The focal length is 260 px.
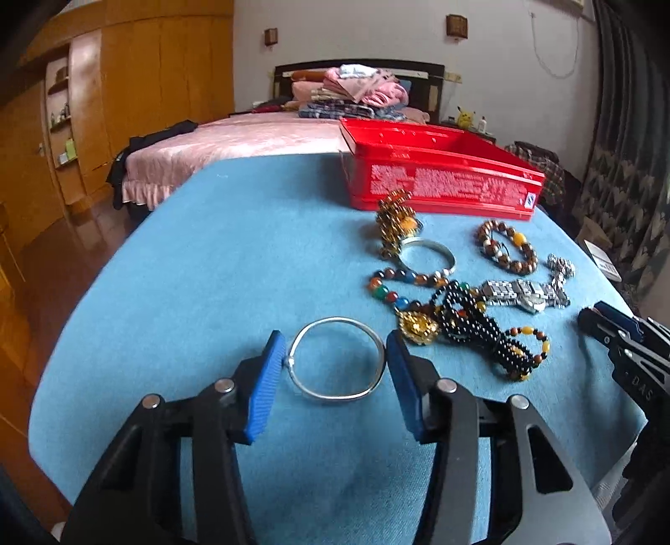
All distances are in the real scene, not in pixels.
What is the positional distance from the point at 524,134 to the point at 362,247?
2.487m

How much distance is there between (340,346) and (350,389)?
1.01 inches

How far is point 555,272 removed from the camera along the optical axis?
18.3 centimetres

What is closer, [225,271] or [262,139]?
[225,271]

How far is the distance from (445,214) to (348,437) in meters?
0.239

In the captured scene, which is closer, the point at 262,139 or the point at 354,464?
the point at 354,464

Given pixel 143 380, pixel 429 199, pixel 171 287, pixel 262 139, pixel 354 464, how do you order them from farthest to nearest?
pixel 262 139, pixel 429 199, pixel 171 287, pixel 143 380, pixel 354 464

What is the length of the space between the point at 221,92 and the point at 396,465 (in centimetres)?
398.9

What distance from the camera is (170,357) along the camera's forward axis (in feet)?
0.396

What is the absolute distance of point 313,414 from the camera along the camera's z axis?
0.104 metres

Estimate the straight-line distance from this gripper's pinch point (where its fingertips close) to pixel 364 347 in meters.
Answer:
0.016

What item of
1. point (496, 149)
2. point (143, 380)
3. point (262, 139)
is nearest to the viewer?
point (143, 380)

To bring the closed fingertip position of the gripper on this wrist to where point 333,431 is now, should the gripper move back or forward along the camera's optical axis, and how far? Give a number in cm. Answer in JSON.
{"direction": "back", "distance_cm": 3.3}

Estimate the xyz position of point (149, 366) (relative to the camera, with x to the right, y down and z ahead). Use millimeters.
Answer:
(-108, 53, 113)

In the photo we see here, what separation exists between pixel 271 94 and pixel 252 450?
352.3cm

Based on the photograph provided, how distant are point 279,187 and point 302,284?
183 mm

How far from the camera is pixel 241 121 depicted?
4.766 ft

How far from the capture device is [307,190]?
0.967 ft

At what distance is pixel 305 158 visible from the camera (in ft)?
1.370

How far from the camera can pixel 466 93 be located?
166.1 centimetres

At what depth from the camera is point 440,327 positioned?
0.136 meters

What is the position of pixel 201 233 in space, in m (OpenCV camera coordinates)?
(-0.131, -0.040, 0.222)

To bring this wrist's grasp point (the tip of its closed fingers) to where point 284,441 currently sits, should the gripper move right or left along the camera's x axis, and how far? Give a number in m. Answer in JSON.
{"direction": "left", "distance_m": 0.022}

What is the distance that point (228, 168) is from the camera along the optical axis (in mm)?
385

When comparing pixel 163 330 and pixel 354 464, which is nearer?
pixel 354 464

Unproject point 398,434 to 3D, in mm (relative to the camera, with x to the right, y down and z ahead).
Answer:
(27, 70, 96)

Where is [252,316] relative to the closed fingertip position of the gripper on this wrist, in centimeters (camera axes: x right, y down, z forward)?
(-5.0, -1.0, 1.7)
